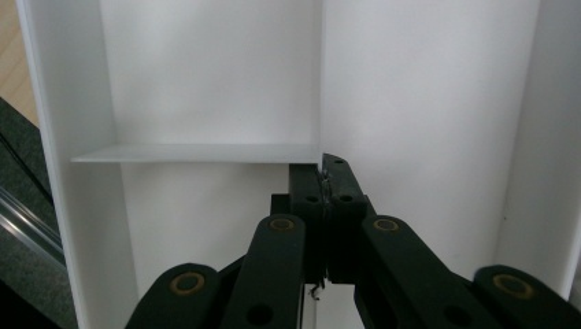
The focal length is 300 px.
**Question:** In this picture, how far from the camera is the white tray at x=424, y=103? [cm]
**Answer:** Approximately 16.2 cm.

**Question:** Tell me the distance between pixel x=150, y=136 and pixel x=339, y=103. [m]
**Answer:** It's about 0.108 m.

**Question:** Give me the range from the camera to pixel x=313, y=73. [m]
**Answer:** Somewhere near 0.158 m.

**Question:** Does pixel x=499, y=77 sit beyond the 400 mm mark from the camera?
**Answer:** No

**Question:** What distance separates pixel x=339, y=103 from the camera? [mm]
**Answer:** Close to 162 mm.

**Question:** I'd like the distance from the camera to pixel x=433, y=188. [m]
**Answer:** About 0.171 m from the camera.

